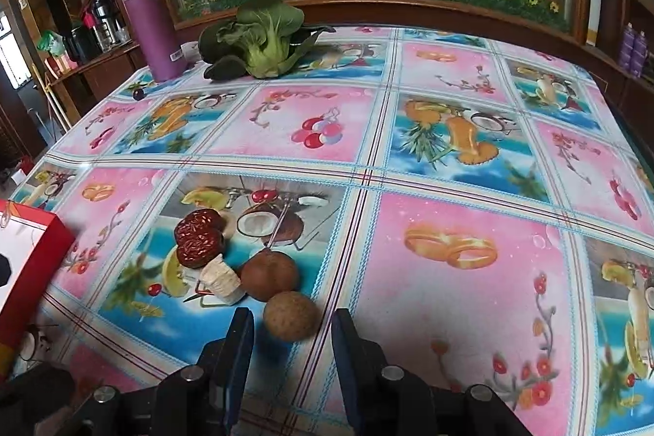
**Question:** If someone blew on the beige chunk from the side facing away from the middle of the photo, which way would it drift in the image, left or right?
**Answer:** right

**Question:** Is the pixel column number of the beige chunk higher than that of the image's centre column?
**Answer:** no

